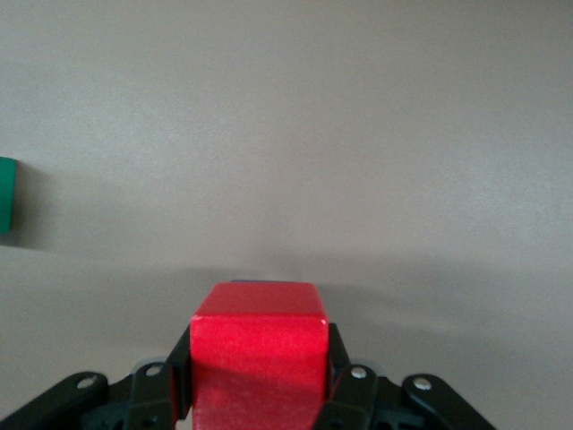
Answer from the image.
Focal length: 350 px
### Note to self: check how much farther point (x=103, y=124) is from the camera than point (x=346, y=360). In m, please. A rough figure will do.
0.10

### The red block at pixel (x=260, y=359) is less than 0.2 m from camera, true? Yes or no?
Yes

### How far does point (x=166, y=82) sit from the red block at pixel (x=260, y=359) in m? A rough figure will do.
0.18

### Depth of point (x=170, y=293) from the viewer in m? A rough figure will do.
0.23

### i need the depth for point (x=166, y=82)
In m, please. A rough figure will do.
0.22

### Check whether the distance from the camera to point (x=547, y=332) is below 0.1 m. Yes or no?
No

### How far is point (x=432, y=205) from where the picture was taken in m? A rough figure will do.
0.23

